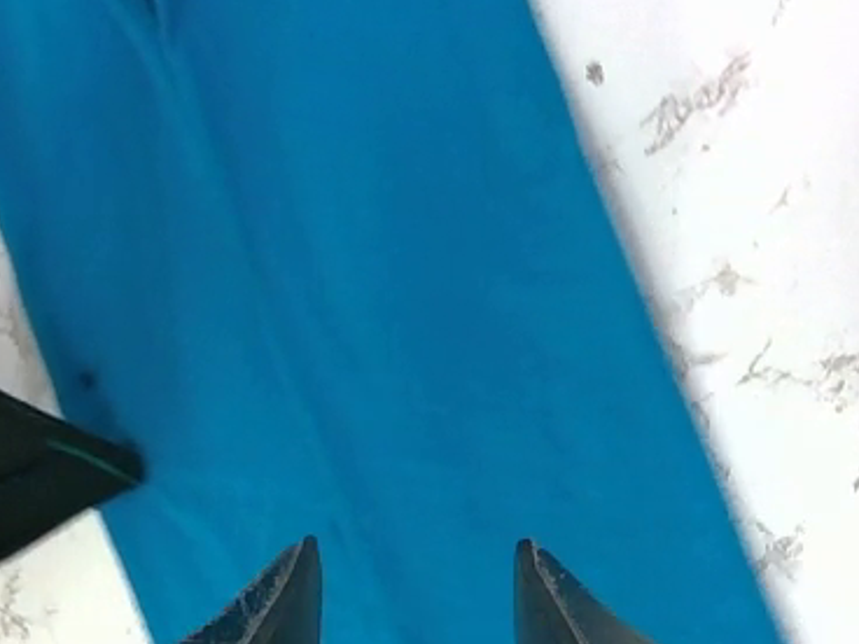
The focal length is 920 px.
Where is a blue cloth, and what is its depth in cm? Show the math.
Pixel: (337, 274)
Endpoints: (139, 440), (622, 246)
Size in pixels = sqrt((622 - 139)^2 + (440 - 246)^2) = 521 px
True size ≈ 19.2 cm
Distance = focal length * true size / size in pixels = 920 * 19.2 / 521 = 33.9 cm
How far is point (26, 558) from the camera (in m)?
0.378
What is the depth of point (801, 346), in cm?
27.8
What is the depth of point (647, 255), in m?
0.289
